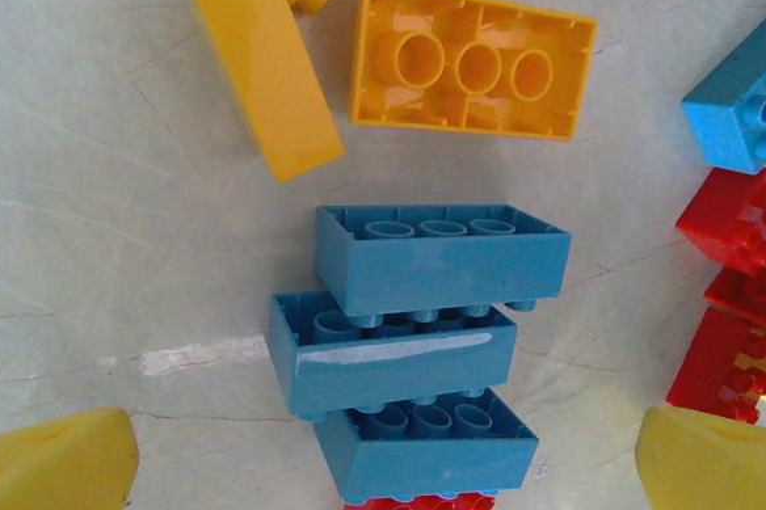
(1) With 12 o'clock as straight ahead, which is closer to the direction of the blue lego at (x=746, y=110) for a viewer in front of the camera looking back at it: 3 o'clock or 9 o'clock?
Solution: 9 o'clock
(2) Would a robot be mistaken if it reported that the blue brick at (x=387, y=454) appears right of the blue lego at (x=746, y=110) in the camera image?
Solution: yes
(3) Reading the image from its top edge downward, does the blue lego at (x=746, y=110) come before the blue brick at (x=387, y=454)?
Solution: yes
